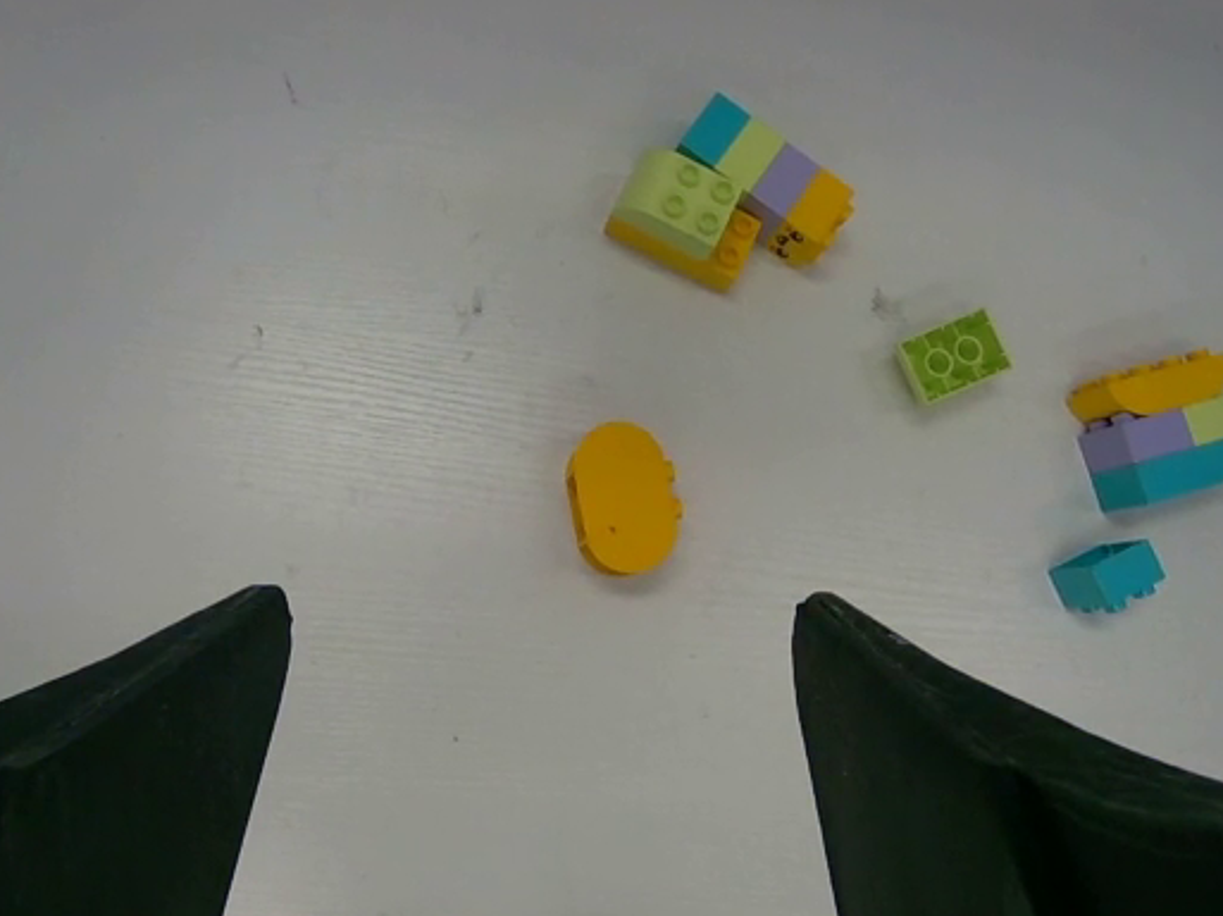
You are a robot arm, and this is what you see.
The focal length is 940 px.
* **the cyan lego @ (1162, 478) camera distance:** 412 mm
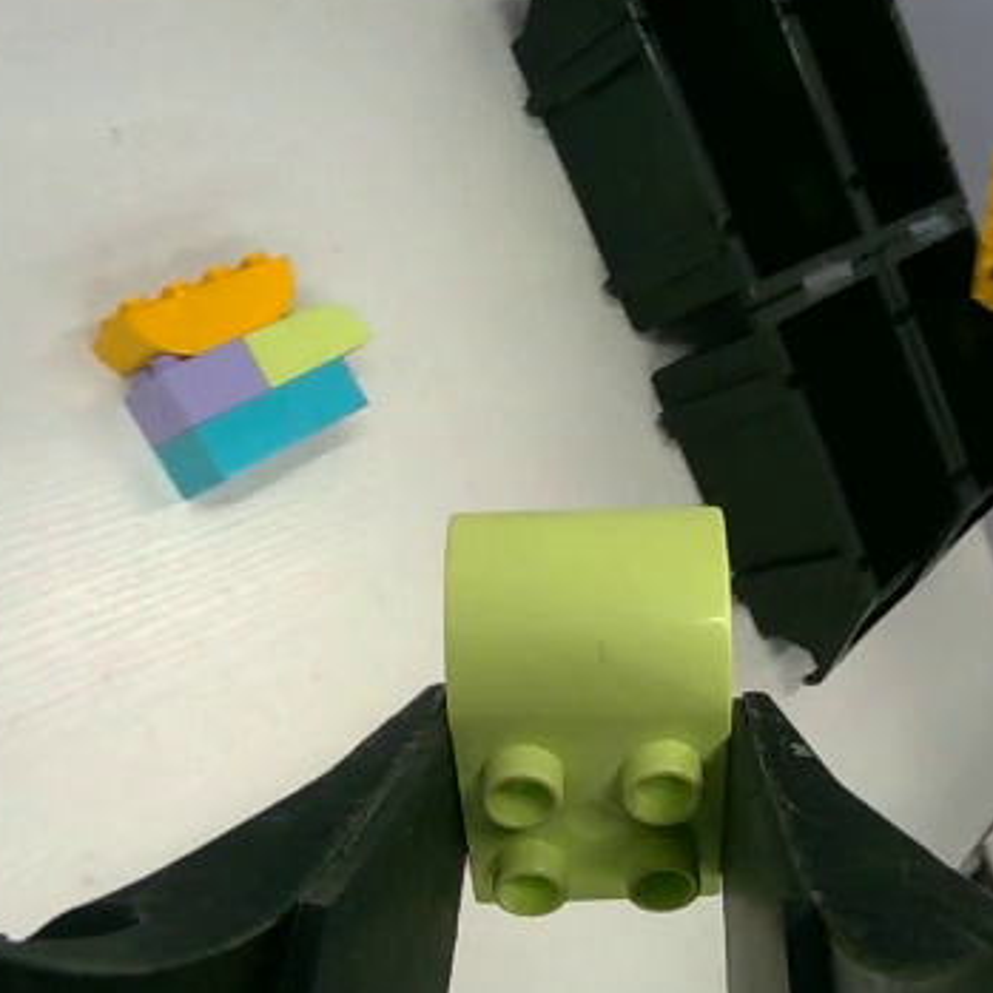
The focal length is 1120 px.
* **the lime green lego @ (587, 616) camera distance:** 119 mm
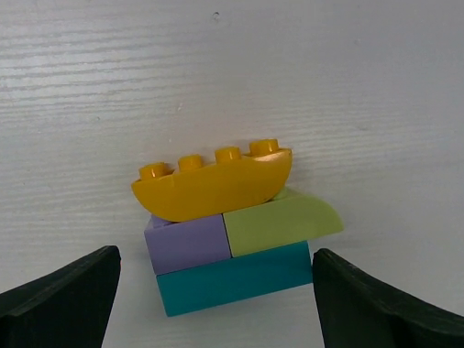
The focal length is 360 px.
* **the lime green lego camera distance:** 141 mm
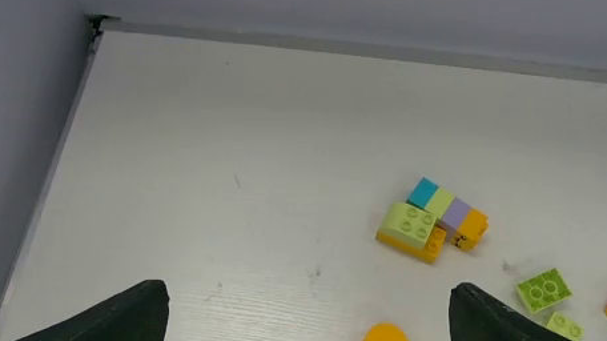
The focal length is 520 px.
* **the lime green brick @ (539, 292) camera distance:** 493 mm
